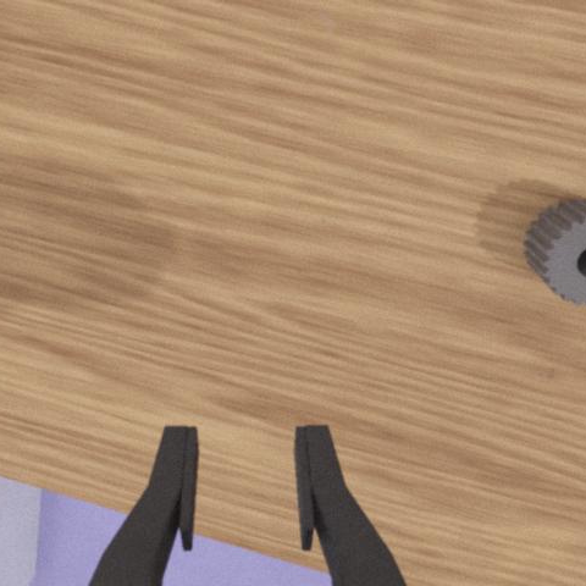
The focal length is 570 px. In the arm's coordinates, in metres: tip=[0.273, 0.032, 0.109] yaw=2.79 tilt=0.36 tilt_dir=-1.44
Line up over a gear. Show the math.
Gear: at (569, 238)
Where the gripper would land: (287, 291)
Gap right in the image ~ 0.089 m
Gap up in the image ~ 0.031 m
Image right, in the arm's axes = (cos(yaw), sin(yaw)) = (cos(2.79), sin(2.79)) = (-0.939, 0.344)
Image up, in the arm's axes = (-sin(yaw), cos(yaw)) = (-0.344, -0.939)
Move = gap right * image right + gap up * image up = 0.089 * (-0.939, 0.344) + 0.031 * (-0.344, -0.939) = (-0.094, 0.002) m
Goal = tip + move = (0.273, 0.032) + (-0.094, 0.002) = (0.179, 0.034) m
Length of the move = sqrt((-0.094)**2 + 0.002**2) = 0.094 m
Already lined up (within 0.02 m)? 0.094 >= 0.02, so no
